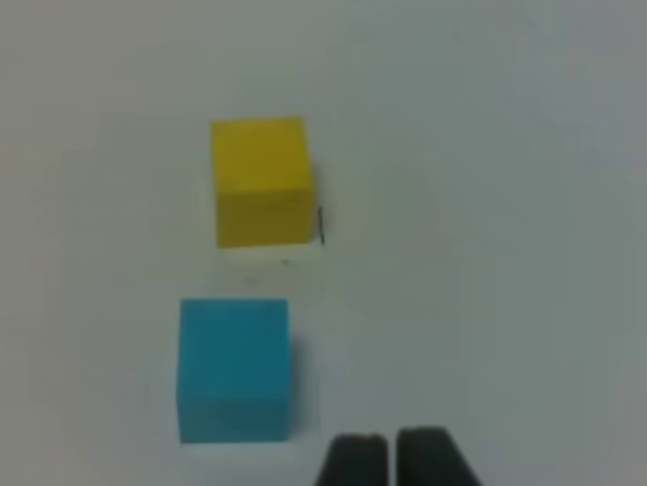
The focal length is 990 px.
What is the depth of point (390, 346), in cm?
40.1
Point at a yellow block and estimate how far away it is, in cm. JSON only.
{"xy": [260, 177], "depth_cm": 40.1}
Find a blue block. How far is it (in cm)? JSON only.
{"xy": [232, 368], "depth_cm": 35.1}
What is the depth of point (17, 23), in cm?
51.1
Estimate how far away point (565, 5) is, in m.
0.55
